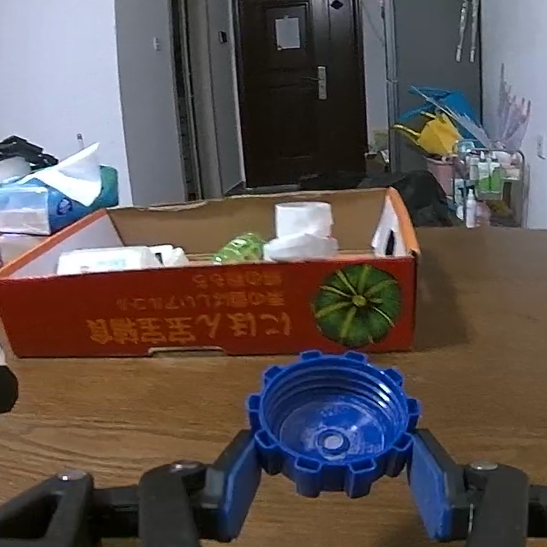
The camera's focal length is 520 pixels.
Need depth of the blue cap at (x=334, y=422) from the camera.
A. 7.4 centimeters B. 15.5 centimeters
B. 15.5 centimeters
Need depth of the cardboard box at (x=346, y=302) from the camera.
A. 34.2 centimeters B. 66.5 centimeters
A. 34.2 centimeters
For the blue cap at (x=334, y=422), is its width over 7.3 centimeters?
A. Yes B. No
B. No
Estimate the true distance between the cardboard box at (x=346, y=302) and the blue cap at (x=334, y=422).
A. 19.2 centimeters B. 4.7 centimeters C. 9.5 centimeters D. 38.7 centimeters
A. 19.2 centimeters
